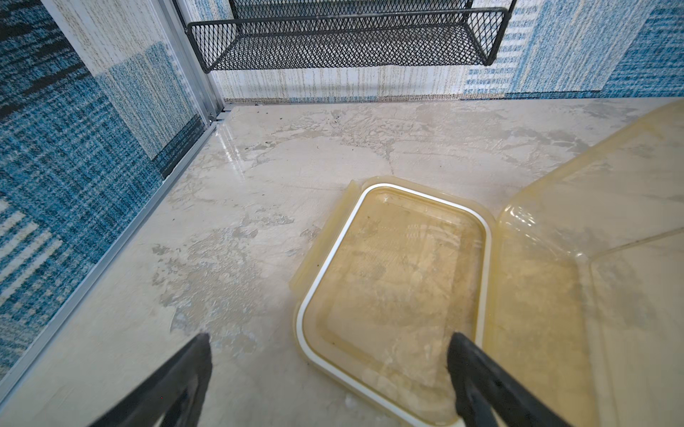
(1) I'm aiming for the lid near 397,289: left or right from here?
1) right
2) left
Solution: 1)
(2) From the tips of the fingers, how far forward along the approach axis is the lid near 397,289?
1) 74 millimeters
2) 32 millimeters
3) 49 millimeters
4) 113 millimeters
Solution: 1)
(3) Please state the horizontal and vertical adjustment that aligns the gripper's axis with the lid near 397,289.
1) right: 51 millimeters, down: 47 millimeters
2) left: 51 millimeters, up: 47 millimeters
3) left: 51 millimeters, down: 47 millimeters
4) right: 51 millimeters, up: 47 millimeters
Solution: 1)
